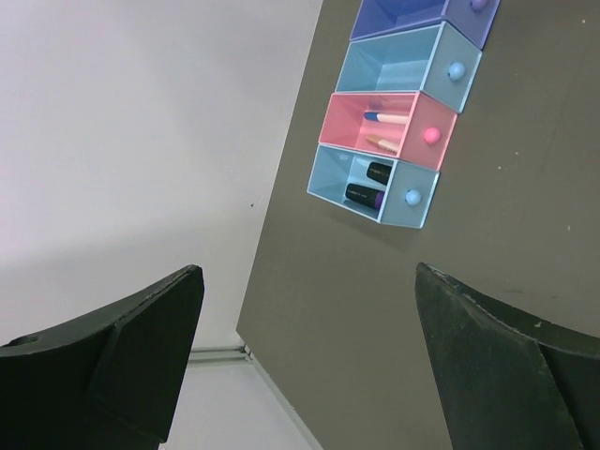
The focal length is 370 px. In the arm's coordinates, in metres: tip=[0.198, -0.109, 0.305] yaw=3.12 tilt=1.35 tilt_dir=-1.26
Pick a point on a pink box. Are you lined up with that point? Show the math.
Pink box: at (389, 131)
Spot straight below the gripper: (595, 306)
Gap right in the image ≈ -0.191 m
Gap up in the image ≈ 0.257 m
Image right, in the arm's axes = (cos(yaw), sin(yaw)) = (cos(3.12), sin(3.12)) = (-1.000, 0.022)
Image up, in the arm's axes = (-sin(yaw), cos(yaw)) = (-0.022, -1.000)
Move = gap right × image right + gap up × image up = -0.191 × (-1.000, 0.022) + 0.257 × (-0.022, -1.000) = (0.185, -0.261) m
Goal = tip + move = (0.198, -0.109) + (0.185, -0.261) = (0.383, -0.370) m
Distance to move = √(0.185² + (-0.261)²) = 0.320 m
Lined up (within 0.02 m)? 0.320 ≥ 0.02, so no
